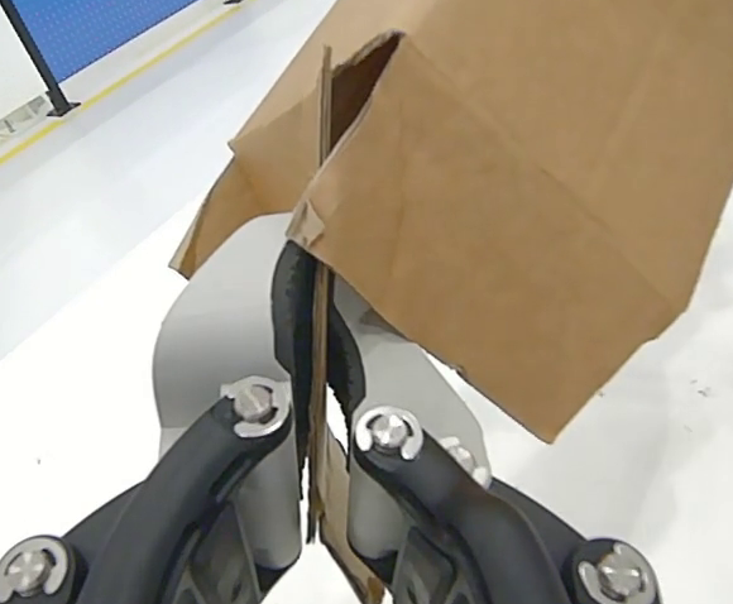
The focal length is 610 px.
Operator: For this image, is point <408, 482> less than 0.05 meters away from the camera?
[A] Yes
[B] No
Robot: B
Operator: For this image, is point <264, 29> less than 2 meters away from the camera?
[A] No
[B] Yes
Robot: A
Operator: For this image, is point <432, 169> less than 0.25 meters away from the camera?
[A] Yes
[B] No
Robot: A
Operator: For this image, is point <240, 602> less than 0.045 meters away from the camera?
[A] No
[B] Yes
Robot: A
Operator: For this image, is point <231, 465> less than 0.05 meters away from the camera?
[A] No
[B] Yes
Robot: A
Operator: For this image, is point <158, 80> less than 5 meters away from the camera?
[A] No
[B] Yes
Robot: B
